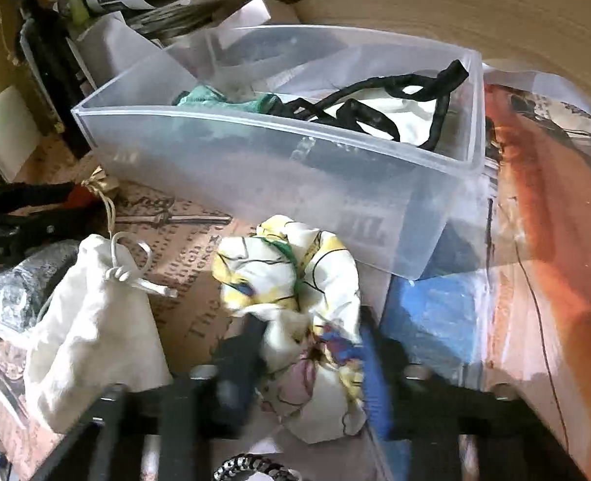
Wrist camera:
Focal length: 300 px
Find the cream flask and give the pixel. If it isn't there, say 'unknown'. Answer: unknown
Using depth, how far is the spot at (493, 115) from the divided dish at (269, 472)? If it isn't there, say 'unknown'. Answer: unknown
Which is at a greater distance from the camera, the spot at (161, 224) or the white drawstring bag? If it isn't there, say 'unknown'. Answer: The spot at (161, 224)
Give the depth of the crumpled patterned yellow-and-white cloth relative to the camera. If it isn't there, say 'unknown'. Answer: ~11.3 centimeters
